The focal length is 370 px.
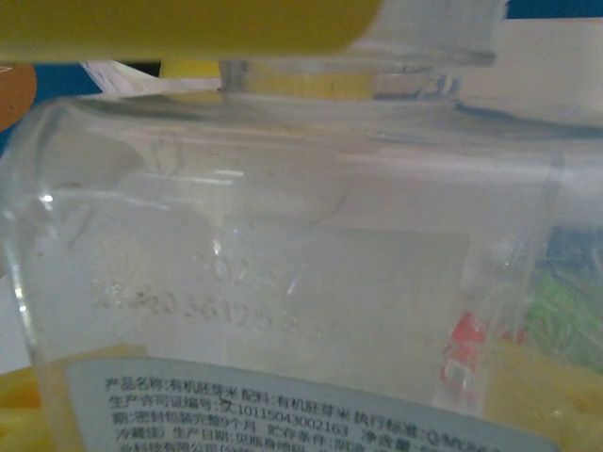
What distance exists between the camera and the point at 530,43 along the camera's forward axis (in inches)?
18.48

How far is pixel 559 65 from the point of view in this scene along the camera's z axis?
46.7 cm

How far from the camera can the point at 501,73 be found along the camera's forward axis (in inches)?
20.31

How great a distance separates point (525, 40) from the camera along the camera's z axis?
0.470 meters

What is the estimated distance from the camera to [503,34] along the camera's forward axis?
0.480 m

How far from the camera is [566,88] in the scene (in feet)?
1.577

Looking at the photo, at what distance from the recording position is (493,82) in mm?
531

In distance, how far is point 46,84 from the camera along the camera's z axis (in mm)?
605

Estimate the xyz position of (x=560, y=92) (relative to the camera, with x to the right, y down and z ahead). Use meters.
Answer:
(0.347, -0.178, 0.488)

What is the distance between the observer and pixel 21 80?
579mm

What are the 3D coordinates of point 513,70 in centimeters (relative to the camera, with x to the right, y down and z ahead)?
(29.2, -21.4, 50.3)

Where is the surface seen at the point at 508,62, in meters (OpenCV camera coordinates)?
(0.285, -0.223, 0.500)

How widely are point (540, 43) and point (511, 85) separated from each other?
0.209 feet
